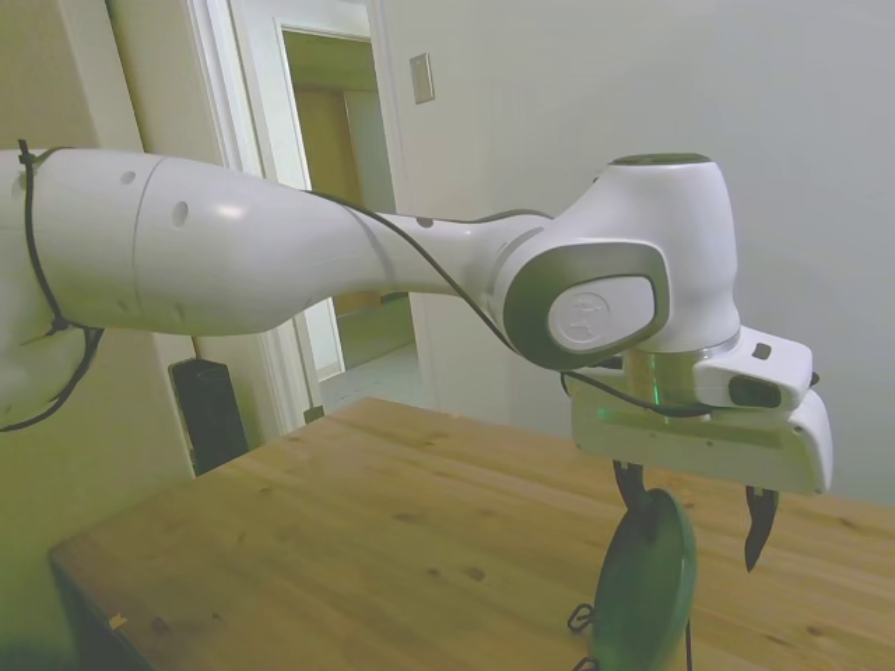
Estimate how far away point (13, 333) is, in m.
0.308
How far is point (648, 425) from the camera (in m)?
0.450
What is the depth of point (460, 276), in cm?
45.9
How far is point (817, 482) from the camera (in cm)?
38.5
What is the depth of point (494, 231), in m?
0.441
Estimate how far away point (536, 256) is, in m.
0.348
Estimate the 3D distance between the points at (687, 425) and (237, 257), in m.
0.349
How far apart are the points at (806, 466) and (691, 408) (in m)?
0.082
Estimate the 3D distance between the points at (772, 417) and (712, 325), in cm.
7.5
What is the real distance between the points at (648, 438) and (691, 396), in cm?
7.7
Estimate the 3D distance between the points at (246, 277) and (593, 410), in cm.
30.7
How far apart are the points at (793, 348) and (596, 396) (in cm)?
14.8
